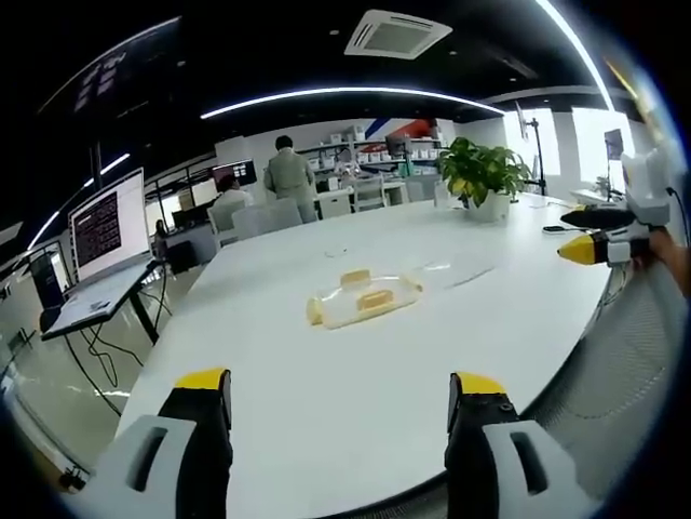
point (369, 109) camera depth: 5.39m
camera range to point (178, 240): 3.85m
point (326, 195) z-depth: 3.16m
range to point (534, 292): 0.30m
